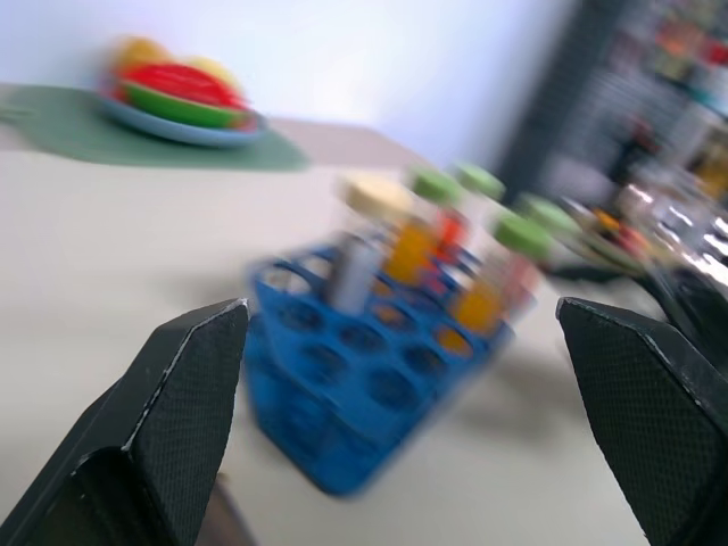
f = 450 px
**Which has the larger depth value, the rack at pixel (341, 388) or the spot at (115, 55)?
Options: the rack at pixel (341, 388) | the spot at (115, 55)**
the spot at (115, 55)

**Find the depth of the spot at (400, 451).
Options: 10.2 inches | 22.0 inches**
10.2 inches

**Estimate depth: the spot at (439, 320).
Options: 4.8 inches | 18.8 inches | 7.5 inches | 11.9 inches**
11.9 inches

